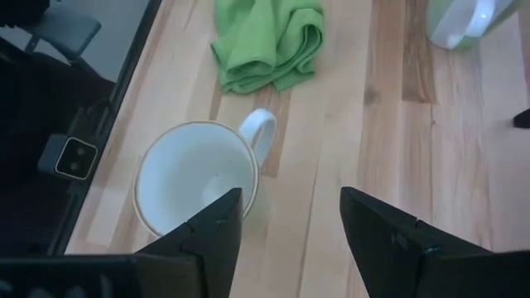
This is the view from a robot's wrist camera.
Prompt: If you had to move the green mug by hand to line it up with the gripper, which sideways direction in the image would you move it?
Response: Left

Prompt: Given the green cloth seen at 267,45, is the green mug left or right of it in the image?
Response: Right

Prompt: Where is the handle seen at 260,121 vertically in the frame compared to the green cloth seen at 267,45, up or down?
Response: Down

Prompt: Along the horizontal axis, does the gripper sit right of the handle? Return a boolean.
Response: True

